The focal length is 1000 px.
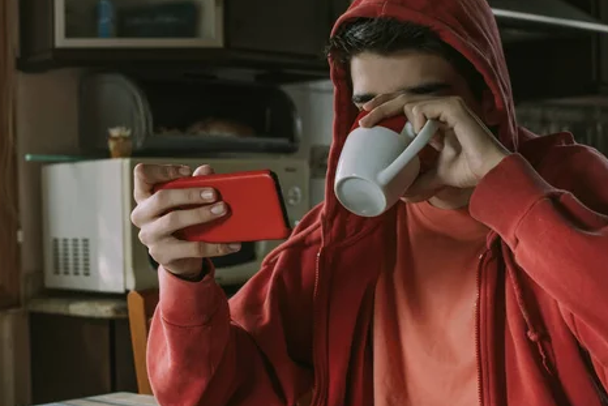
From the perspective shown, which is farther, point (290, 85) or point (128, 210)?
point (290, 85)

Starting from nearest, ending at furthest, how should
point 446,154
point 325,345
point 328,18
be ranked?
point 446,154 → point 325,345 → point 328,18

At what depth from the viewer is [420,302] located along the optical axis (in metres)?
1.27

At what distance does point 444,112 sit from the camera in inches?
40.7

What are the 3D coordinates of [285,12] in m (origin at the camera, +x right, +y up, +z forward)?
(-0.05, 0.49, 2.59)

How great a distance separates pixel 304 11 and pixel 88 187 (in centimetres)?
74

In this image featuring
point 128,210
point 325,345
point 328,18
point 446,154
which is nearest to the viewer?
point 446,154

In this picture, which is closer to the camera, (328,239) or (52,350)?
(328,239)

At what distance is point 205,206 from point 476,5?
1.53ft

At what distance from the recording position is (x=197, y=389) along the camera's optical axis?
1181 mm

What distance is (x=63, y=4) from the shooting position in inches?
94.5

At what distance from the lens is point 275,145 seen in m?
2.72

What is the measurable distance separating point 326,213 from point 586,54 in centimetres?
237

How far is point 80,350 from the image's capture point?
93.6 inches

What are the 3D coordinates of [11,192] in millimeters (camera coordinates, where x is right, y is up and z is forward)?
(-724, 26, 2483)

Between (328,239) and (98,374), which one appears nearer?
(328,239)

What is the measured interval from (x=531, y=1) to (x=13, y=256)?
66.3 inches

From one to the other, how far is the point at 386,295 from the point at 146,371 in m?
0.36

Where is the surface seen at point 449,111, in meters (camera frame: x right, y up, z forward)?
(0.15, 0.09, 1.03)

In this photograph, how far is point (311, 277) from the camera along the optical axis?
1342 millimetres

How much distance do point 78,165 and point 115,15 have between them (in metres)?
0.40

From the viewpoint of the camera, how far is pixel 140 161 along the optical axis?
2.29 m

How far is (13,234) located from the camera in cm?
249
